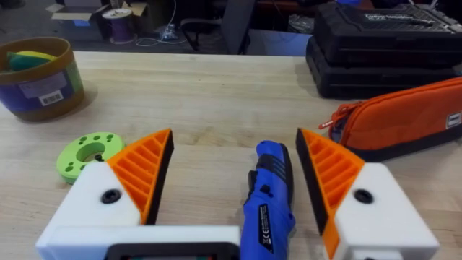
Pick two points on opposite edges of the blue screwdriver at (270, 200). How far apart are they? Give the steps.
Physical size ≈ 5.0 cm
Endpoints: (247, 199), (291, 202)
Size in pixels = √((291 − 247)² + (202 − 199)²) = 44 px
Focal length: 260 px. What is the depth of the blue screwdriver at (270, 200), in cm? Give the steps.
Depth = focal length × physical size / size in pixels = 260 × 5.0 / 44 = 29.5 cm
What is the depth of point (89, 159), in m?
0.383
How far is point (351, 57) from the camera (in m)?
0.451
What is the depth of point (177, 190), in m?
0.344
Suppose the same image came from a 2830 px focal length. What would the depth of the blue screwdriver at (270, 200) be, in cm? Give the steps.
Depth = focal length × physical size / size in pixels = 2830 × 5.0 / 44 = 321.6 cm
